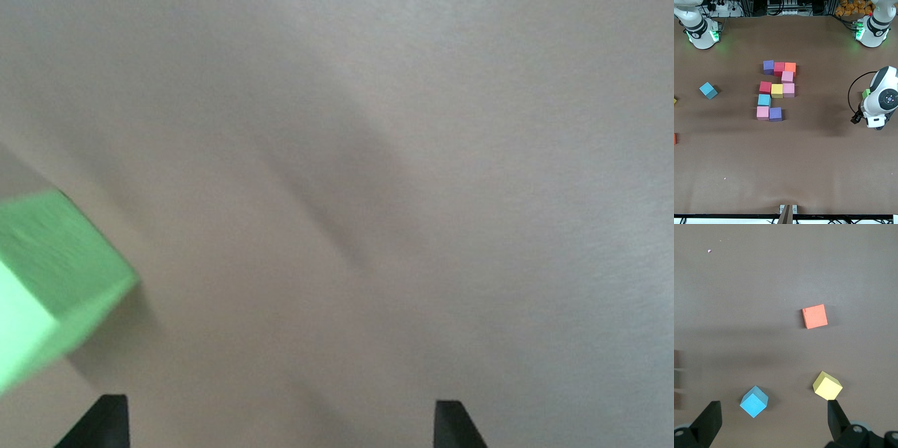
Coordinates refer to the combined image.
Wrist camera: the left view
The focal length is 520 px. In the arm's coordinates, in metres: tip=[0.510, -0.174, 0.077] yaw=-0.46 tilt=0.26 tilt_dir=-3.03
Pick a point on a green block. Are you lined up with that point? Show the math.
Green block: at (15, 289)
Where the gripper would land: (331, 322)
Gap right in the image ≈ -0.119 m
Gap up in the image ≈ 0.029 m
Image right, in the arm's axes = (cos(yaw), sin(yaw)) = (cos(-0.46), sin(-0.46)) = (0.896, -0.444)
Image up, in the arm's axes = (-sin(yaw), cos(yaw)) = (0.444, 0.896)
Move = gap right · image right + gap up · image up = -0.119 · (0.896, -0.444) + 0.029 · (0.444, 0.896) = (-0.094, 0.079) m
Goal = tip + move = (0.510, -0.174) + (-0.094, 0.079) = (0.416, -0.095) m
Length of the move = √((-0.094)² + 0.079²) = 0.123 m
Lined up (within 0.02 m)? 0.123 ≥ 0.02, so no
